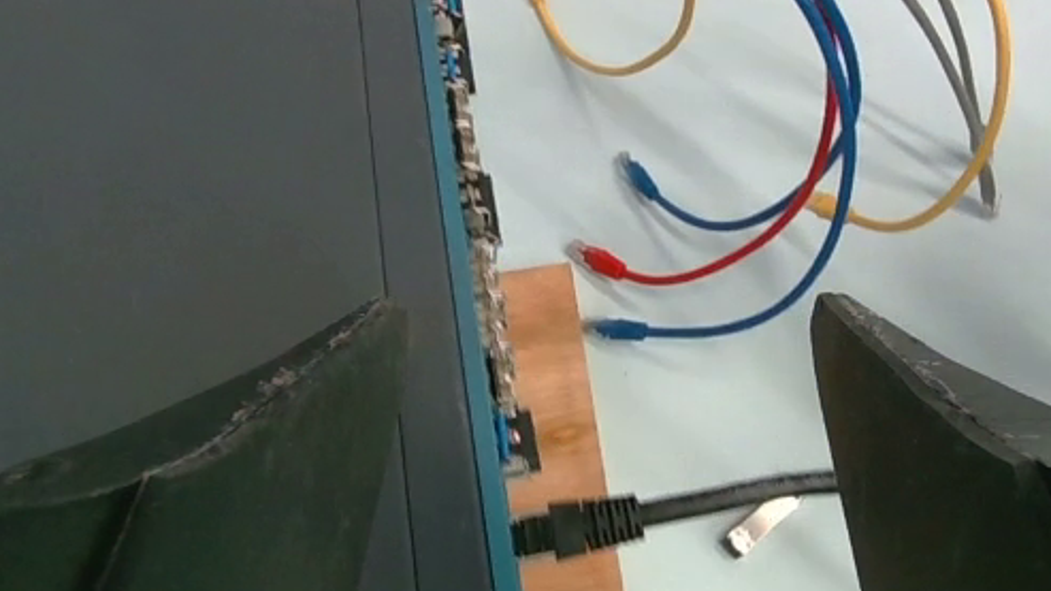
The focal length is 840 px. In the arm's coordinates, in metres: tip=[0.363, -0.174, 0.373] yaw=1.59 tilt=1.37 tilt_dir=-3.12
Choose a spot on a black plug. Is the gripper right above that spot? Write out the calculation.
Black plug: at (578, 523)
Spot straight below the gripper: (613, 545)
Offset right in the picture: about -0.008 m
Offset up in the picture: about -0.027 m (measured parallel to the ground, though from here the point appears above the landing spot)
Picture right, in the arm's axes = (cos(yaw), sin(yaw)) = (cos(1.59), sin(1.59)) = (-0.019, 1.000)
Picture up, in the arm's axes = (-sin(yaw), cos(yaw)) = (-1.000, -0.019)
Move = offset right * picture right + offset up * picture up = -0.008 * (-0.019, 1.000) + (-0.027) * (-1.000, -0.019) = (0.027, -0.007) m
New position = tip + move = (0.363, -0.174) + (0.027, -0.007) = (0.390, -0.181) m
Distance to move = sqrt(0.027^2 + (-0.007)^2) = 0.028 m
Lined up (within 0.02 m)? 0.028 >= 0.02, so no
